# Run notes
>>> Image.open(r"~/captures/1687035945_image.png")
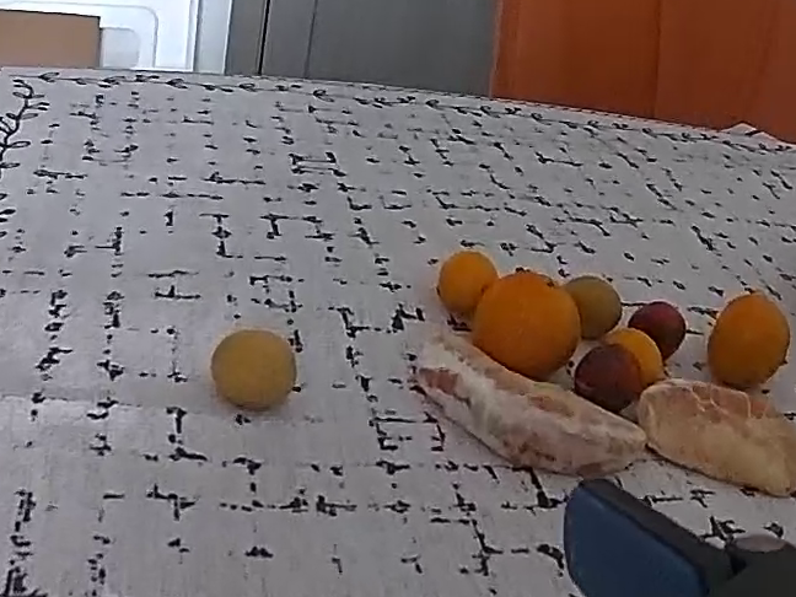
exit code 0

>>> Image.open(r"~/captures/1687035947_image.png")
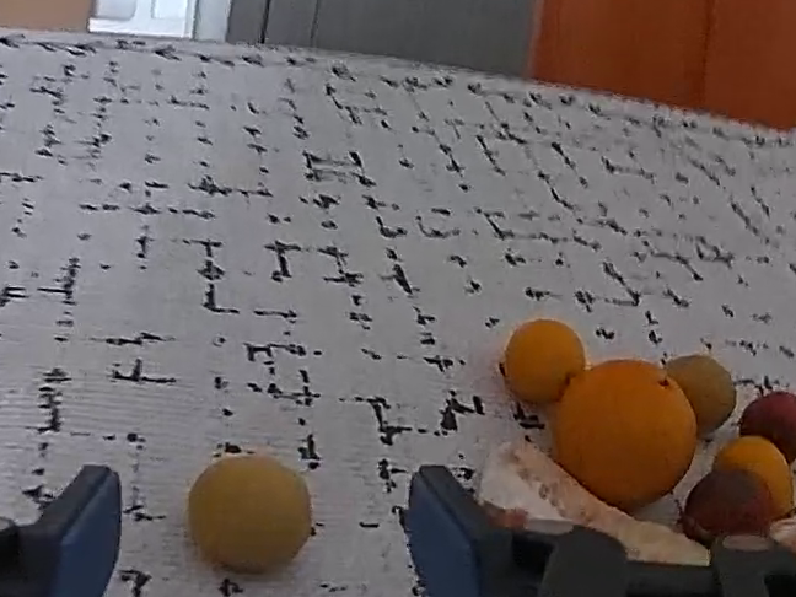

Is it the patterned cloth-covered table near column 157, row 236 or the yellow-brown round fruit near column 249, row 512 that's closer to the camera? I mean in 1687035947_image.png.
the yellow-brown round fruit
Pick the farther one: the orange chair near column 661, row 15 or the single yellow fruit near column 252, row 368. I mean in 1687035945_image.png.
the orange chair
